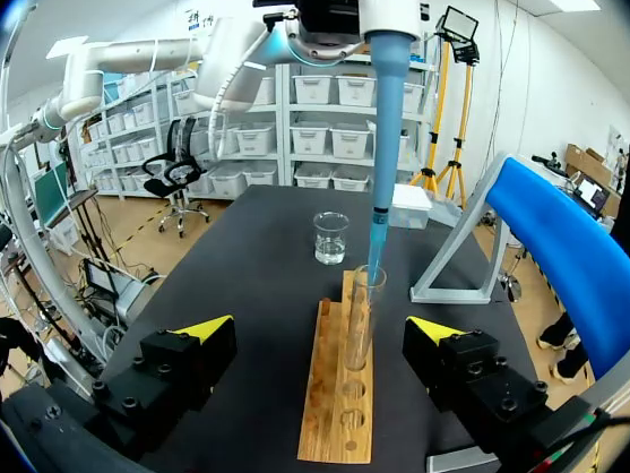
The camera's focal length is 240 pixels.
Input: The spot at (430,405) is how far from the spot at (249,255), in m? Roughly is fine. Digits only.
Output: 0.42
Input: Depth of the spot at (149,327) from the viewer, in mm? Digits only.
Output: 314
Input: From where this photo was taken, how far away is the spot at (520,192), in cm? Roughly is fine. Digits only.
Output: 18
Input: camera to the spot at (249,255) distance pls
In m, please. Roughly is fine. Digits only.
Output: 0.48
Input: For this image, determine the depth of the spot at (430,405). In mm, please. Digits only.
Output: 222
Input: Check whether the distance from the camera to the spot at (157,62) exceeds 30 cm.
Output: yes
